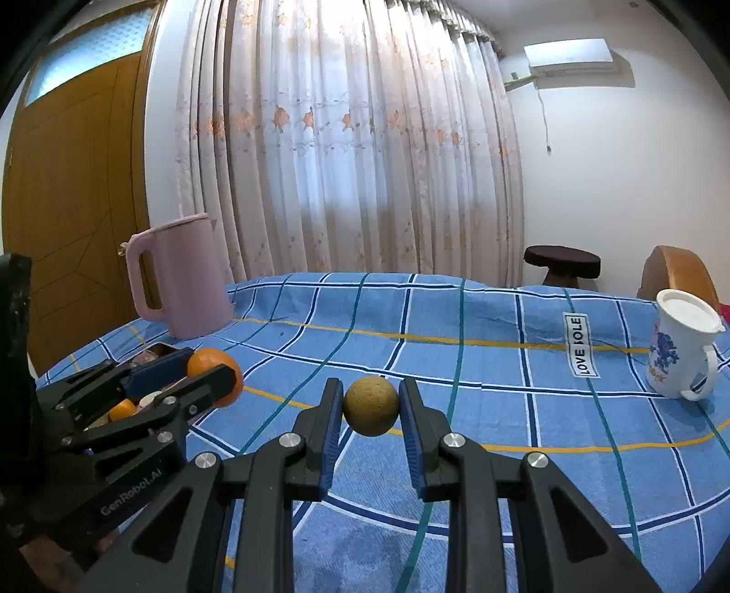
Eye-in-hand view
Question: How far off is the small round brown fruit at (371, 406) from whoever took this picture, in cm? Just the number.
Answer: 11.3

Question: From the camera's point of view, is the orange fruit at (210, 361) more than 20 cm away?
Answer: Nope.

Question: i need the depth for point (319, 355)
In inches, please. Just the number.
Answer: 13.9

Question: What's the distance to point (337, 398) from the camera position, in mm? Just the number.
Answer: 106

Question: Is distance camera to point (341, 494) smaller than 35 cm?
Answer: Yep.

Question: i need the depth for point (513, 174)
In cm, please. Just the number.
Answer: 186.8

